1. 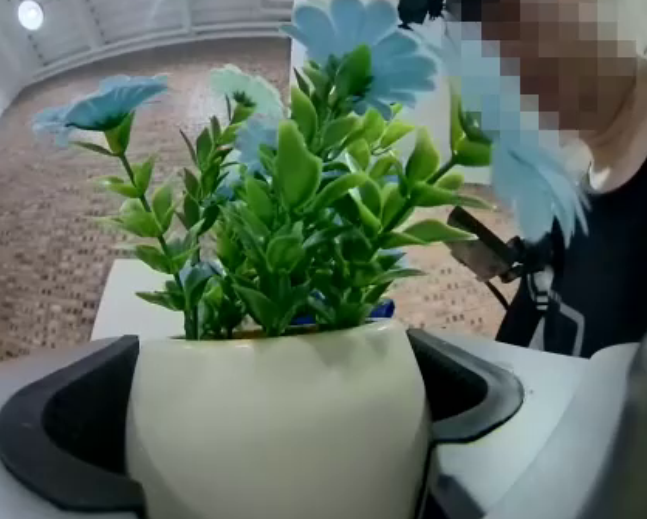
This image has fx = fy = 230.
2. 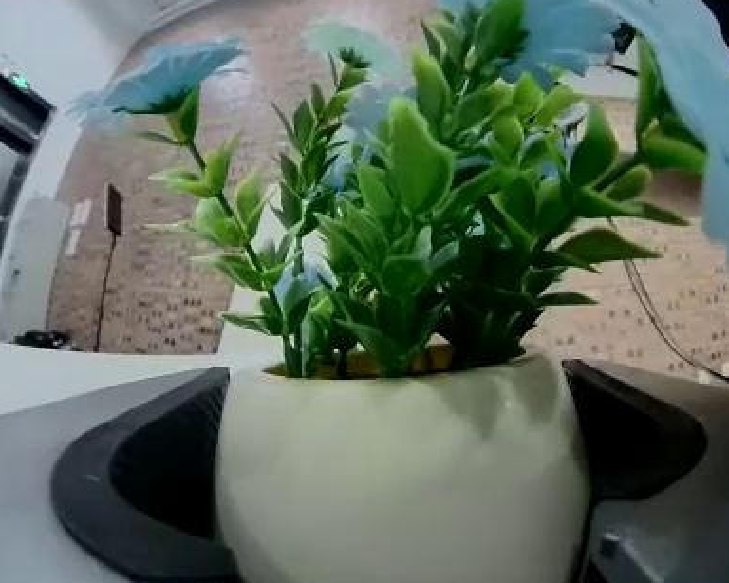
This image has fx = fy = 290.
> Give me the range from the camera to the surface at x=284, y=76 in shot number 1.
7.8 feet
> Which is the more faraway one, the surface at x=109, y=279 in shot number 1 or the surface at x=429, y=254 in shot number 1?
The surface at x=429, y=254 in shot number 1
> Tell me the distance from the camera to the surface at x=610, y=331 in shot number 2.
4.2 feet
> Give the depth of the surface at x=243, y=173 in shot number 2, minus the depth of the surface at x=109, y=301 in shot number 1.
2.8 feet
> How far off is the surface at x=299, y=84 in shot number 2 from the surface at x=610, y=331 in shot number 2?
9.6 feet
